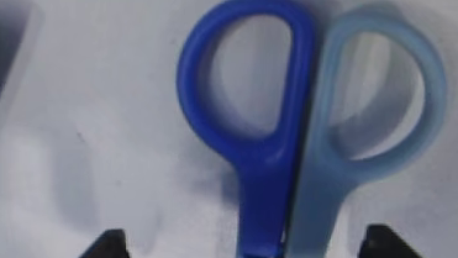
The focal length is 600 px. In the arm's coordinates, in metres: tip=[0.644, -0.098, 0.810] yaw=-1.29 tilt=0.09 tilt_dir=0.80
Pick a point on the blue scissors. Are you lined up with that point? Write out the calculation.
Blue scissors: pixel (287, 216)
Going straight down, the gripper lands at: (240, 229)
Gap right in the image ≈ 0.010 m
Gap up in the image ≈ 0.001 m
Image right, in the arm's axes = (cos(yaw), sin(yaw)) = (cos(-1.29), sin(-1.29)) = (0.277, -0.961)
Image up, in the arm's axes = (-sin(yaw), cos(yaw)) = (0.961, 0.277)
Move = gap right × image right + gap up × image up = 0.010 × (0.277, -0.961) + 0.001 × (0.961, 0.277) = (0.004, -0.009) m
Target = tip + move = (0.644, -0.098) + (0.004, -0.009) = (0.648, -0.107) m
Distance to move = √(0.004² + (-0.009)²) = 0.010 m
Lined up (within 0.02 m)? 0.010 < 0.02, so yes
